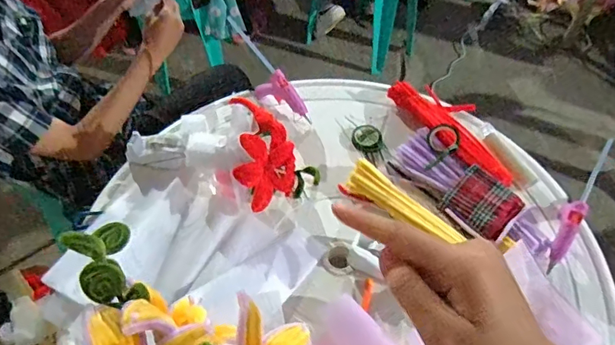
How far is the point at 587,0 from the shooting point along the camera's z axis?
2.26 m

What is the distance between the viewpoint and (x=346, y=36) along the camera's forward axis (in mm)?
2173

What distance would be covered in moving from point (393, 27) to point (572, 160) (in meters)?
0.90

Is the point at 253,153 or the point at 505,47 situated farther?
the point at 505,47

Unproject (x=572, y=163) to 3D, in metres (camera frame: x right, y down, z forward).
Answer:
(1.010, -0.033, 1.824)

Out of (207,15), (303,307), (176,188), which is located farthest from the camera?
(207,15)

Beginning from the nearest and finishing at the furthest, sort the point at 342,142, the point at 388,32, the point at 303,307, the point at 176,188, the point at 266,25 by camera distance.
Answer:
1. the point at 303,307
2. the point at 176,188
3. the point at 342,142
4. the point at 388,32
5. the point at 266,25

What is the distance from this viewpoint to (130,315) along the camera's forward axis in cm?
31.5

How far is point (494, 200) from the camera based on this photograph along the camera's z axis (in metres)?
0.81

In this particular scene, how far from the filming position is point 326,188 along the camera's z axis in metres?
0.87

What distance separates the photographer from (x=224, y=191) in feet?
2.68

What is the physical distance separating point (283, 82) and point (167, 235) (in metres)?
0.36

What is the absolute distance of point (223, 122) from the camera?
0.95m

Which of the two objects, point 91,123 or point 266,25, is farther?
point 266,25

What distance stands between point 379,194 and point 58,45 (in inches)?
32.44

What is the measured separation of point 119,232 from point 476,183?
64.2 cm

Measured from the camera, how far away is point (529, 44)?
87.70 inches

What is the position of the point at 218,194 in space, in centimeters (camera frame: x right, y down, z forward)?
(-15.2, 3.8, 82.1)

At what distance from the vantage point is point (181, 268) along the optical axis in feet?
2.45

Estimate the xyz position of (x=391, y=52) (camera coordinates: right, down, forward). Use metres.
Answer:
(0.374, -0.536, 2.128)

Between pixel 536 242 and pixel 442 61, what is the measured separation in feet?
5.23

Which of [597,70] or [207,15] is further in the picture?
[597,70]

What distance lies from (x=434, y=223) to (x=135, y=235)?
486 millimetres
